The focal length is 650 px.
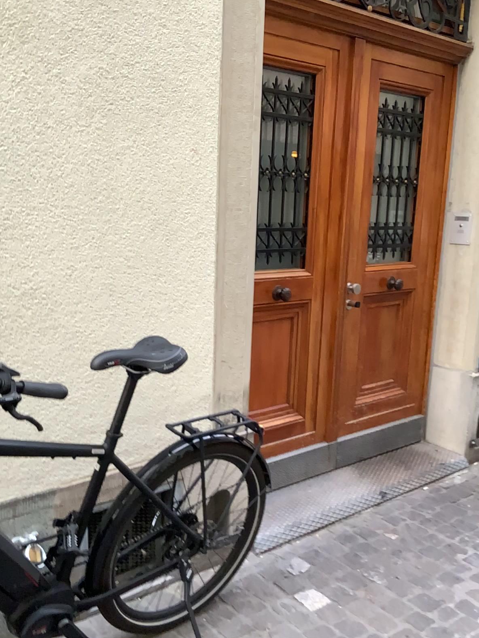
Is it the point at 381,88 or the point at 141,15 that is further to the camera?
the point at 381,88

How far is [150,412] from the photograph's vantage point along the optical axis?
2.27 meters

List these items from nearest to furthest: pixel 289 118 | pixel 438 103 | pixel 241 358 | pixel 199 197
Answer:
1. pixel 199 197
2. pixel 241 358
3. pixel 289 118
4. pixel 438 103

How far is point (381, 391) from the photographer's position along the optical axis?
3.65m

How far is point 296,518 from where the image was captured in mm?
2867

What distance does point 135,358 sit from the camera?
1.69m

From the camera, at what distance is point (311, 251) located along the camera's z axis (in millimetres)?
3111

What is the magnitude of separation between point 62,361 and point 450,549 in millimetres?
1851

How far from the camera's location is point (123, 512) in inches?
76.9

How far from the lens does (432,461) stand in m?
3.60

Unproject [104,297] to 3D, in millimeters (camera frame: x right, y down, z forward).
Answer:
(-432, -69, 2084)

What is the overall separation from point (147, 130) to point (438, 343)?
2.33m

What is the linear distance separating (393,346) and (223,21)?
2063 mm

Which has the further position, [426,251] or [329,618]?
[426,251]

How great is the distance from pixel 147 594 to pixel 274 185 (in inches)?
69.9

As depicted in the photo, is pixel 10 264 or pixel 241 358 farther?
pixel 241 358

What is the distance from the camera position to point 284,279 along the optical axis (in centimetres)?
304

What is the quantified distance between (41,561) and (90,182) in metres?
1.11

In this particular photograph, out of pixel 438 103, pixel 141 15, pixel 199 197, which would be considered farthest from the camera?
pixel 438 103

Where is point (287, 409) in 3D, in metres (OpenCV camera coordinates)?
(0.23, 0.44, 3.18)

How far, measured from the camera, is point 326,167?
3059 mm

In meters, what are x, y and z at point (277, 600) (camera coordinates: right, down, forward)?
(0.14, 1.03, 2.36)

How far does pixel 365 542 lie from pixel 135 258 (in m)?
1.61
